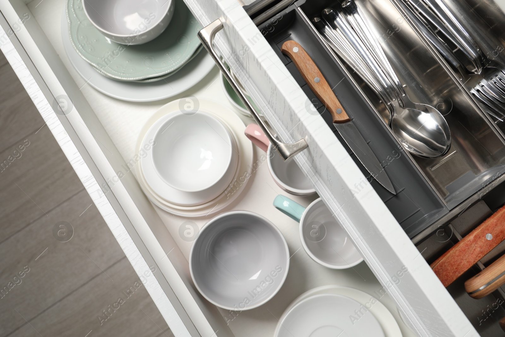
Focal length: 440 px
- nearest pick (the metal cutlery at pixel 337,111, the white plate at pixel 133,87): The metal cutlery
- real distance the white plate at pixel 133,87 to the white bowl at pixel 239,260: 28.3 cm
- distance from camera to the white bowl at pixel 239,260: 59.1 cm
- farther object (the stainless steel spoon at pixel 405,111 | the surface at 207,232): The surface at 207,232
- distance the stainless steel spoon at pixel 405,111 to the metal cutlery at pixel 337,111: 8.6 cm
